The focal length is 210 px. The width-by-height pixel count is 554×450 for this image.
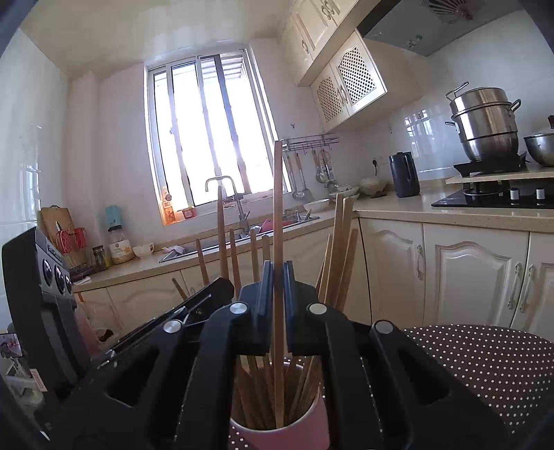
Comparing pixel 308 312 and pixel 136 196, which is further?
pixel 136 196

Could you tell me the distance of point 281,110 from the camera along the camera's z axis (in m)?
1.469

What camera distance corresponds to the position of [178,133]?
4.562ft

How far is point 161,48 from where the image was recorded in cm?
111.6

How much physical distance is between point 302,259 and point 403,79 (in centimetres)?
110.1

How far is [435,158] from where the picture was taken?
3.207ft

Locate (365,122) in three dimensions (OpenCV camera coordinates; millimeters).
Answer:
(626, -655, 1353)

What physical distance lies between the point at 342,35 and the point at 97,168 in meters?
1.818

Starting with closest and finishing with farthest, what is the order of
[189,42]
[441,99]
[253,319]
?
[253,319]
[441,99]
[189,42]

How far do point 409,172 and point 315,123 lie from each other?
0.870m

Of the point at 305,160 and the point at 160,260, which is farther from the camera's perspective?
the point at 305,160

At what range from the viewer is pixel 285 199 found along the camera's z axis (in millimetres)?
1473

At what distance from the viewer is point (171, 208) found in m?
1.322

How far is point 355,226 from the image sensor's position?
3.234 ft

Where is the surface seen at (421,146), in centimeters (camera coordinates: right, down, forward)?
(88.3, -41.4, 105.1)

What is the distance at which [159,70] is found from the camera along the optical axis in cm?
130.1

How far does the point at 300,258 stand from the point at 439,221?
23.24 inches

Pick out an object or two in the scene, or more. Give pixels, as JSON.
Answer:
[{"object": "brown polka-dot table", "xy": [485, 360]}]
